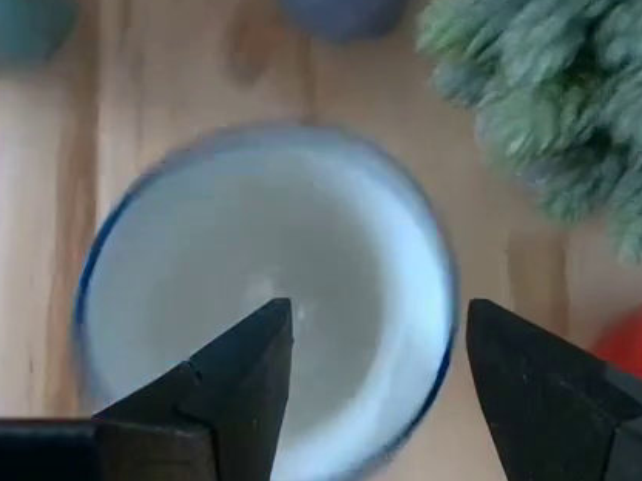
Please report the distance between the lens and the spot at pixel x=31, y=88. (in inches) 8.7
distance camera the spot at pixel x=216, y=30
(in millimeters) 236
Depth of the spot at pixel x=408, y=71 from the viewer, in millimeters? 244
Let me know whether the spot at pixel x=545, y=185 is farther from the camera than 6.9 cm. Yes
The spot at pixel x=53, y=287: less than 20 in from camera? Yes
